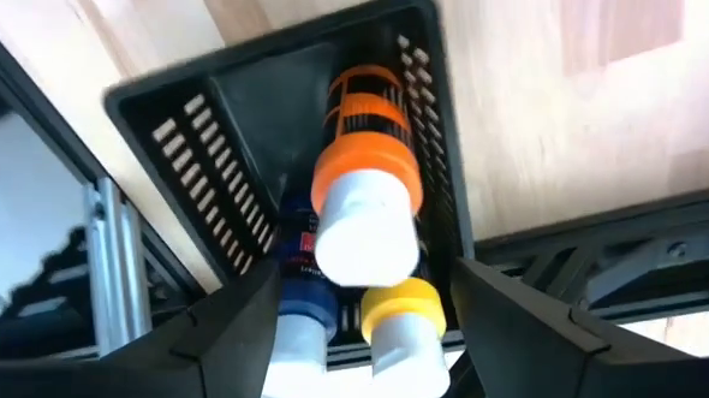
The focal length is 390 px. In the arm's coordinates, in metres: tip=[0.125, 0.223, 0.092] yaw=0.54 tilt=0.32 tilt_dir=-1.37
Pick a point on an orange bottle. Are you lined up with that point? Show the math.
Orange bottle: pixel (370, 144)
Where the gripper would land: (376, 280)
Error right in the picture ≈ -0.004 m
Error up in the picture ≈ 0.026 m
Picture right, in the arm's axes = (cos(yaw), sin(yaw)) = (cos(0.54), sin(0.54)) = (0.858, 0.514)
Picture up, in the arm's axes = (-sin(yaw), cos(yaw)) = (-0.514, 0.858)
Move = error right × picture right + error up × picture up = -0.004 × (0.858, 0.514) + 0.026 × (-0.514, 0.858) = (-0.017, 0.020) m
Goal = tip + move = (0.125, 0.223) + (-0.017, 0.020) = (0.108, 0.243) m
Distance to move = √((-0.017)² + 0.020²) = 0.026 m
Lined up (within 0.02 m)? 0.026 ≥ 0.02, so no
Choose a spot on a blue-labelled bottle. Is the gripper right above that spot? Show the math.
Blue-labelled bottle: pixel (298, 260)
Where the gripper would land: (376, 280)
Error right in the picture ≈ -0.033 m
Error up in the picture ≈ -0.038 m (measured parallel to the ground, though from here the point appears above the landing spot)
Picture right, in the arm's axes = (cos(yaw), sin(yaw)) = (cos(0.54), sin(0.54)) = (0.858, 0.514)
Picture up, in the arm's axes = (-sin(yaw), cos(yaw)) = (-0.514, 0.858)
Move = error right × picture right + error up × picture up = -0.033 × (0.858, 0.514) + (-0.038) × (-0.514, 0.858) = (-0.009, -0.050) m
Goal = tip + move = (0.125, 0.223) + (-0.009, -0.050) = (0.116, 0.173) m
Distance to move = √((-0.009)² + (-0.050)²) = 0.051 m
Lined up (within 0.02 m)? 0.051 ≥ 0.02, so no
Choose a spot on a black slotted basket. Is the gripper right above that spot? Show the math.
Black slotted basket: pixel (209, 168)
Where the gripper would land: (376, 280)
Error right in the picture ≈ -0.076 m
Error up in the picture ≈ -0.009 m (measured parallel to the ground, though from here the point appears above the landing spot)
Picture right, in the arm's axes = (cos(yaw), sin(yaw)) = (cos(0.54), sin(0.54)) = (0.858, 0.514)
Picture up, in the arm's axes = (-sin(yaw), cos(yaw)) = (-0.514, 0.858)
Move = error right × picture right + error up × picture up = -0.076 × (0.858, 0.514) + (-0.009) × (-0.514, 0.858) = (-0.061, -0.047) m
Goal = tip + move = (0.125, 0.223) + (-0.061, -0.047) = (0.064, 0.176) m
Distance to move = √((-0.061)² + (-0.047)²) = 0.077 m
Lined up (within 0.02 m)? 0.077 ≥ 0.02, so no
